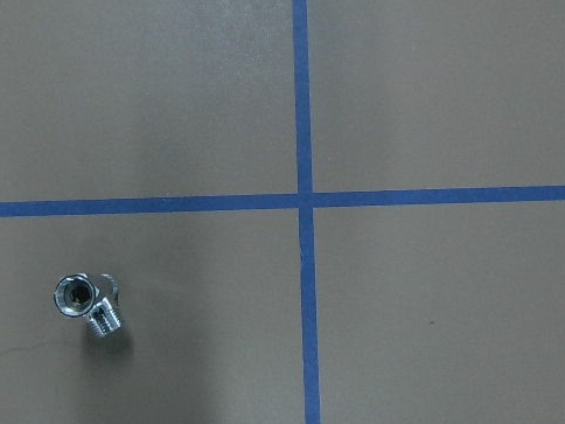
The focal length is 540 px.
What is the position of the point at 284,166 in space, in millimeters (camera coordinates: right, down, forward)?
(1, -31, 365)

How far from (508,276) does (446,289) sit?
0.041 meters

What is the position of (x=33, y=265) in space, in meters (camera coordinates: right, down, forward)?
(-0.170, 0.037, 0.359)

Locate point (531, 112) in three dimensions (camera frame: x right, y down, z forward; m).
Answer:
(0.166, -0.066, 0.370)

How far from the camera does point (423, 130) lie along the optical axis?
36.8 centimetres

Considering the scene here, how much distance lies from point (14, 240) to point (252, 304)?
0.555 feet

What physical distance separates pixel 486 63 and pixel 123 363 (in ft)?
1.040

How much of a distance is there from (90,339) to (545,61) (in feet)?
1.178

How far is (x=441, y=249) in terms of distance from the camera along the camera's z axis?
1.192 ft

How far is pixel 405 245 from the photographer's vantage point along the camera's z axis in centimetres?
36.3

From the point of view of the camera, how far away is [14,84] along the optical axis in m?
0.367

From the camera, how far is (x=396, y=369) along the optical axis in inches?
14.08

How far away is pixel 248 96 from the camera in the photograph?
368 mm

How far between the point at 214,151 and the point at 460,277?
0.184 meters

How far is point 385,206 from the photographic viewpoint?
0.365 meters

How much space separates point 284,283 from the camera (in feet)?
1.182

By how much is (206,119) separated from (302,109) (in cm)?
6.7

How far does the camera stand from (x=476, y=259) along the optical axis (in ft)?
1.191
